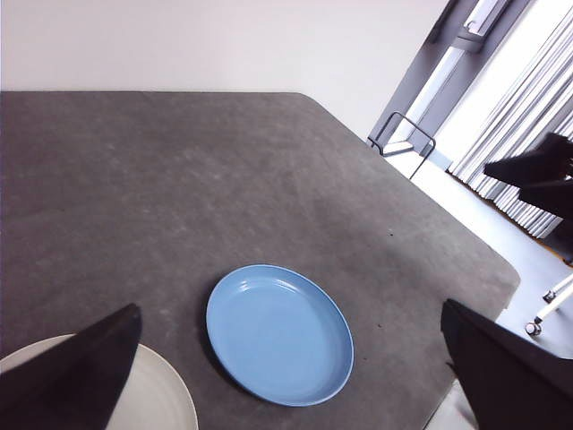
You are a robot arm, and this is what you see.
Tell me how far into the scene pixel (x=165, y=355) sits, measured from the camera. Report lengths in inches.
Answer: Estimated at 17.7 inches.
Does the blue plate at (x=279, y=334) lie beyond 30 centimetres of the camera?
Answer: Yep
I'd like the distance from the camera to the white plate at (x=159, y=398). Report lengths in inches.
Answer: Around 16.2 inches.
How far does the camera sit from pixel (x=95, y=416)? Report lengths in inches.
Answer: Roughly 3.9 inches.
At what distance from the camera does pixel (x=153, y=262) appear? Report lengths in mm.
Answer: It's roughly 536 millimetres from the lens.
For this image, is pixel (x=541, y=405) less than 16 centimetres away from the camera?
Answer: Yep
